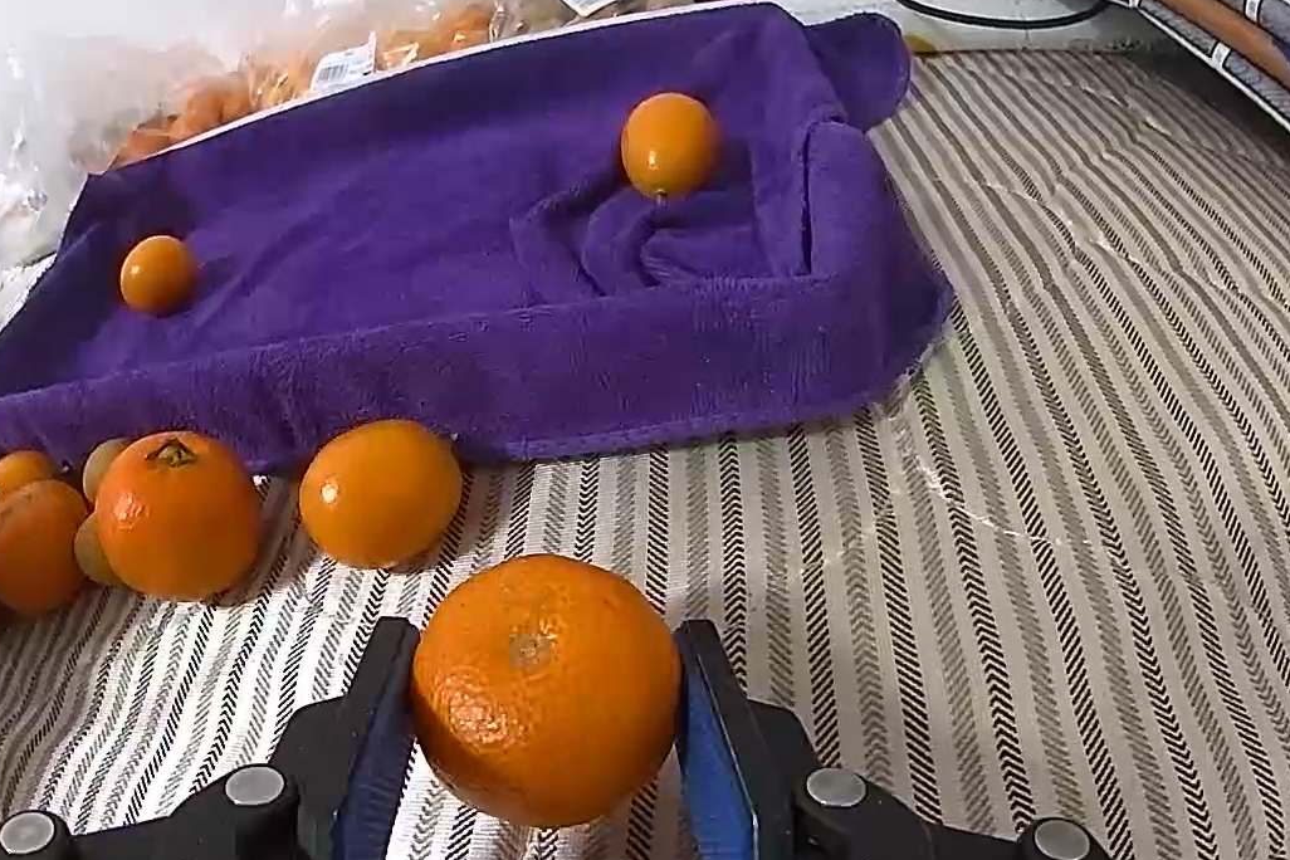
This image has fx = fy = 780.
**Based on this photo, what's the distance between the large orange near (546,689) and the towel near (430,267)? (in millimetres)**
Approximately 186 mm.

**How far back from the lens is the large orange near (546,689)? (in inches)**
It's 3.8 in away.

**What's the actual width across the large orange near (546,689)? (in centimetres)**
About 3.7 cm.

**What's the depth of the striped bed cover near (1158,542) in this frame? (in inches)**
Around 4.6 in.

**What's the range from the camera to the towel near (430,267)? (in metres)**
Close to 0.254 m.

